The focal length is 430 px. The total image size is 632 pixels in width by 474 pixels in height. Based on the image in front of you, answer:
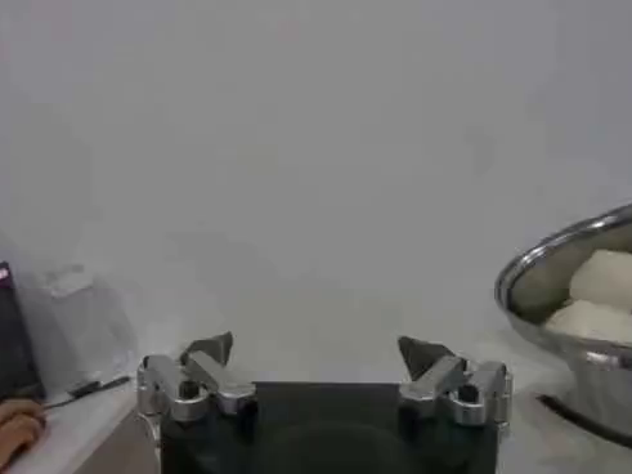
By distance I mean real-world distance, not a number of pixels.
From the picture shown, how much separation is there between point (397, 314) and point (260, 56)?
466 millimetres

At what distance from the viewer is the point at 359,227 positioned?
0.69 m

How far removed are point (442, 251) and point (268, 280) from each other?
287mm

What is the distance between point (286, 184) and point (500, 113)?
33.3 cm

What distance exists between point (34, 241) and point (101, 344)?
229 mm

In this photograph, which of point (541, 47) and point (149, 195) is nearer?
point (541, 47)

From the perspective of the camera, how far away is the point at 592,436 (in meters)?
0.29

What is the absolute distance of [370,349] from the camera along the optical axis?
28.42 inches

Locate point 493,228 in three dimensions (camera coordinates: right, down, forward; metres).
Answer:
(0.270, -0.013, 0.658)

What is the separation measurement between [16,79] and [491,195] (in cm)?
81.6

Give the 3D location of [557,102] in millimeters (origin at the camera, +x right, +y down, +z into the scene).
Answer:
(339, -188, 608)

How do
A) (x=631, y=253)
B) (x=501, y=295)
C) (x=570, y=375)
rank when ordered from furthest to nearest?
(x=631, y=253), (x=501, y=295), (x=570, y=375)

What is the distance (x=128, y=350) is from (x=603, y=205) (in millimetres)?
818

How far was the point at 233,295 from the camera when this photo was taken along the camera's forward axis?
2.410 ft

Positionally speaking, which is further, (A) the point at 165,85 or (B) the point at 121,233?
(B) the point at 121,233

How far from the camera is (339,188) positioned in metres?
0.68

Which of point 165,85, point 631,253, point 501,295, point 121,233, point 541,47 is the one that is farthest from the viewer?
point 121,233

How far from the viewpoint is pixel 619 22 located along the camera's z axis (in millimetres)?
574

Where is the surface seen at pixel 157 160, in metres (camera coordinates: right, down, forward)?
(-0.269, -0.130, 0.707)

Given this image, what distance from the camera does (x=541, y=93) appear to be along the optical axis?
610 millimetres

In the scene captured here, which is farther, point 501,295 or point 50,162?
point 50,162

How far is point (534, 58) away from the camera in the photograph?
601mm

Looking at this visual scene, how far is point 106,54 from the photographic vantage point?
684mm
